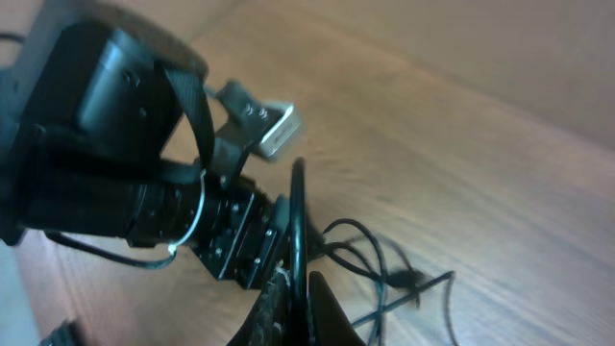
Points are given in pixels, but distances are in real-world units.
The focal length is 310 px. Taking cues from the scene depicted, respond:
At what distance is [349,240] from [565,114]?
378 millimetres

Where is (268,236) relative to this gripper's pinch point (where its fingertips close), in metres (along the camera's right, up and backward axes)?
(-0.026, -0.012, -0.127)

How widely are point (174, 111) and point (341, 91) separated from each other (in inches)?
19.03

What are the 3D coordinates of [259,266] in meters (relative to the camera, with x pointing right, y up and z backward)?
(-0.031, -0.067, -0.218)

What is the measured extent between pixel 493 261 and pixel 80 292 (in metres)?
0.651

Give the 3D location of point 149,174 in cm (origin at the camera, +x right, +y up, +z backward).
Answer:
(-9.2, -0.2, -18.5)

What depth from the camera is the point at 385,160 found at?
50.8 centimetres

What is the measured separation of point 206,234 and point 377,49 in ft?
1.809

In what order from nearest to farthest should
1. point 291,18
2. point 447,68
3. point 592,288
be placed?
point 592,288
point 447,68
point 291,18

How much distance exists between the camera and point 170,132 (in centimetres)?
16.3

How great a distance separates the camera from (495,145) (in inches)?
18.69

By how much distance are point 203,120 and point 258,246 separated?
0.098 m

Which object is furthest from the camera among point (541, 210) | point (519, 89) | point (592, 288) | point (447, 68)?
point (447, 68)

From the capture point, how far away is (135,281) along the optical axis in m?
0.517

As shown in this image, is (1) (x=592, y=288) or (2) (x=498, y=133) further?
(2) (x=498, y=133)

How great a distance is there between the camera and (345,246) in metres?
0.457

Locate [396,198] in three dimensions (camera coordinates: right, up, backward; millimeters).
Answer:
(139, -41, -473)

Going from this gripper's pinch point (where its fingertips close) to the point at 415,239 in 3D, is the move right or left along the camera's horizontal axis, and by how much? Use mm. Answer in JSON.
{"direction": "right", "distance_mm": 156}

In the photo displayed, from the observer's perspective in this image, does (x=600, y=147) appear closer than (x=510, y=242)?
No

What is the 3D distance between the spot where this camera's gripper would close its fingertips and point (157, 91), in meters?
0.111

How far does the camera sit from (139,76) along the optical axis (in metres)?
0.138

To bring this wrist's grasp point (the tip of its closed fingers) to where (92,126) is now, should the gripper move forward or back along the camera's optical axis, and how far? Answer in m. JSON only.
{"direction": "forward", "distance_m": 0.043}

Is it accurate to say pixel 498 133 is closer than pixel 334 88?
Yes

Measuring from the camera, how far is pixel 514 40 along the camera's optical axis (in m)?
0.559

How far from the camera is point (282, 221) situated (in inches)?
8.79

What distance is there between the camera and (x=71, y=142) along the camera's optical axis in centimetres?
14.0

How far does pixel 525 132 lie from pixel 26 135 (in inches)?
22.50
